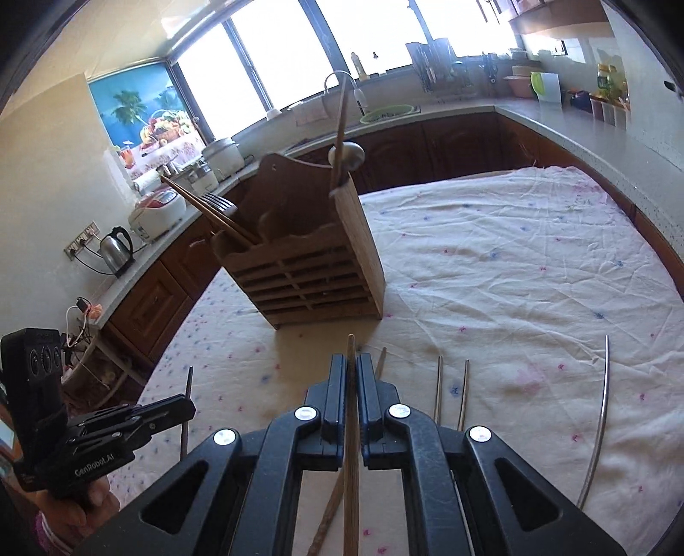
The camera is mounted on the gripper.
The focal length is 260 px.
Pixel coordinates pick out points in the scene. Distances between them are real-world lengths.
Operator: how far pixel <170, 232> from pixel <544, 264>
Roughly is fine. Tell me briefly.
Robot: From pixel <170, 232> to pixel <544, 264> it is 138 cm.
Operator: how far pixel <235, 410> from pixel <289, 88>
Roughly is fine. Tell me briefly.
Robot: From pixel <235, 410> to pixel <289, 88> it is 214 cm.
Operator: how far pixel <559, 388> from pixel <503, 114>
Roughly is fine. Tell me briefly.
Robot: From pixel <559, 388> to pixel <503, 114> it is 105 cm.
